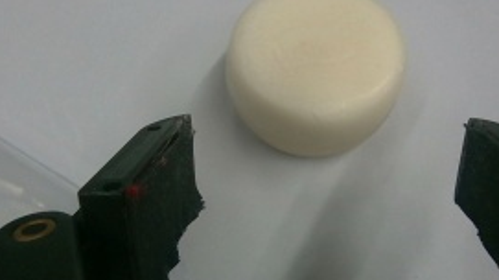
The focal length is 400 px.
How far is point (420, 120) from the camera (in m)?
0.170
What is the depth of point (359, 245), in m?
0.149
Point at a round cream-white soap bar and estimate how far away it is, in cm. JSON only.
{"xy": [315, 50], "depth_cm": 14.2}
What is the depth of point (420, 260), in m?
0.147
